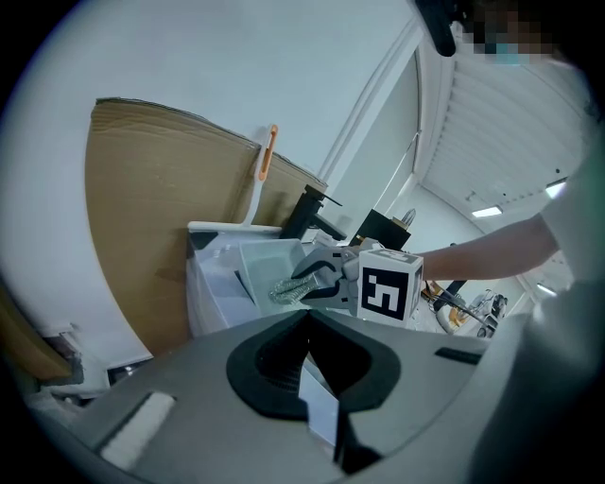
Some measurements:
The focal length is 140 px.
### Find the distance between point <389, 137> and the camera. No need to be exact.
109 centimeters

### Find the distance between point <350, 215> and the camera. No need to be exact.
154 centimeters

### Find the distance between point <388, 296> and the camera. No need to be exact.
13 centimeters

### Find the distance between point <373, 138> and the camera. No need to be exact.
91 centimeters

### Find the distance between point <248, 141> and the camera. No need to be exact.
25 centimeters

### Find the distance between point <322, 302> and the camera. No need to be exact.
23 centimeters

